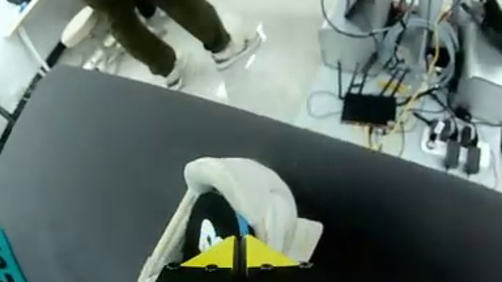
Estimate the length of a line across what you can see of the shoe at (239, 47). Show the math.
True size ≈ 27.5 cm
Edge pixels: (215, 62), (259, 35)
Size in the image = √((259 - 215)² + (62 - 35)²) = 52 px
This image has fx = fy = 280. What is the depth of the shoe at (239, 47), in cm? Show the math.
Distance from the camera = focal length · true size / size in the image = 280 · 27.5 / 52 = 148.1 cm
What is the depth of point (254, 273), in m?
0.080
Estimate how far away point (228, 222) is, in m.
0.147
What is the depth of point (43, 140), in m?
0.442
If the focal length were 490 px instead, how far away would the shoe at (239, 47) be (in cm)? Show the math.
Distance from the camera = focal length · true size / size in the image = 490 · 27.5 / 52 = 259.1 cm
